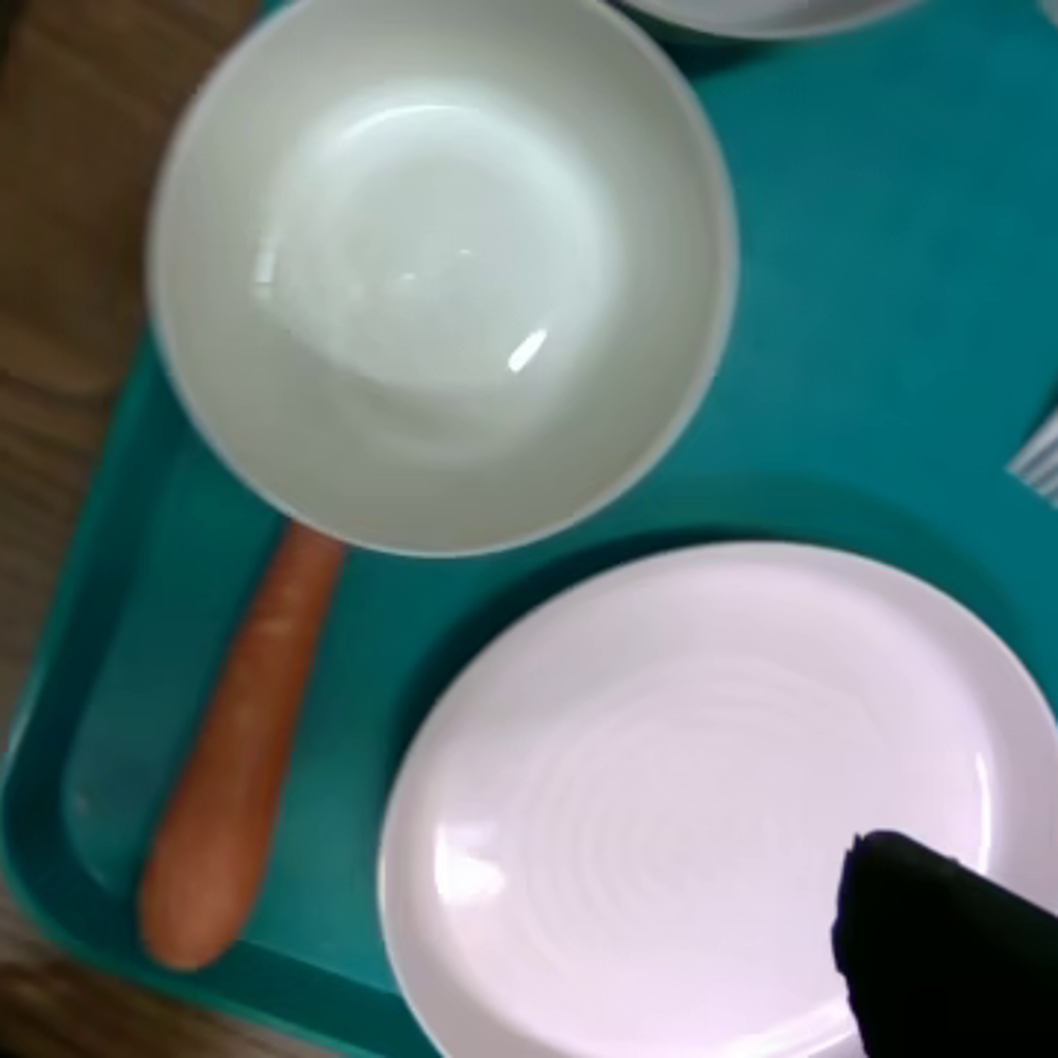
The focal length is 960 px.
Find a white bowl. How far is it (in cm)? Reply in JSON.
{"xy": [448, 224], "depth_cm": 23.5}
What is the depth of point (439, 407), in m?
0.244
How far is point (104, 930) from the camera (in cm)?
27.0
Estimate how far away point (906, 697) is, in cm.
25.9
